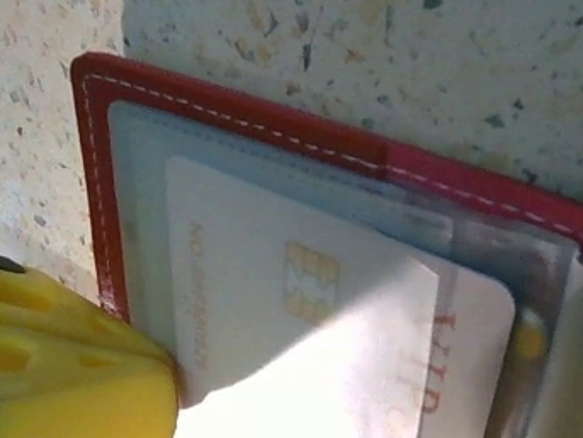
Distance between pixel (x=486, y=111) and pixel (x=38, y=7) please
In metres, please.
0.087 m.

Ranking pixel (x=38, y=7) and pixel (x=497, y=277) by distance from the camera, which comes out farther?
Pixel (x=38, y=7).

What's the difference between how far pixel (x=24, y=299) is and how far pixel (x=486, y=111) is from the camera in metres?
0.049 m.

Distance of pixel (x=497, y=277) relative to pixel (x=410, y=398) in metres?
0.022 m.

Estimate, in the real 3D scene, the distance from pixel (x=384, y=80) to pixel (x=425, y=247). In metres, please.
0.020 m.

